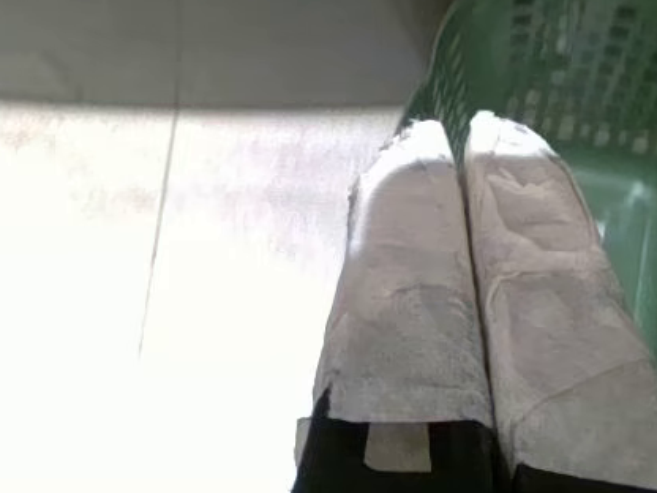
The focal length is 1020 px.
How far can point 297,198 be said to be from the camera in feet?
3.38

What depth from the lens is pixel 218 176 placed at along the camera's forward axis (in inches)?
41.11

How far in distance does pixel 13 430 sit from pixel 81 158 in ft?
0.91

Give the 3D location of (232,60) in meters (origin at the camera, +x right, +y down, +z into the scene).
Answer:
(-0.086, -0.169, 0.925)

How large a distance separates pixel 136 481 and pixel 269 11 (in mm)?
457

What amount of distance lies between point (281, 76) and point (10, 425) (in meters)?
0.43

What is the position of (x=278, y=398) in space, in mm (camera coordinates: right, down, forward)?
(-46, 144, 985)

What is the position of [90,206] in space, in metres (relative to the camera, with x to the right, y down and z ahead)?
(-0.241, -0.042, 1.051)

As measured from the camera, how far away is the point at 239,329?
3.297 feet

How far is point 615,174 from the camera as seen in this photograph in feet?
3.21

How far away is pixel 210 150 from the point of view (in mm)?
1052

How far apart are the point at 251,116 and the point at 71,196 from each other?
0.20 meters

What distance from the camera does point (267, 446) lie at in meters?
0.97

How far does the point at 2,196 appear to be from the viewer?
1.06 m

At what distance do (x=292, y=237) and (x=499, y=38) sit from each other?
0.32 m

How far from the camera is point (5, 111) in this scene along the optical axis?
1.08 m

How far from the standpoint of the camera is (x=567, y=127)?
94.3 cm
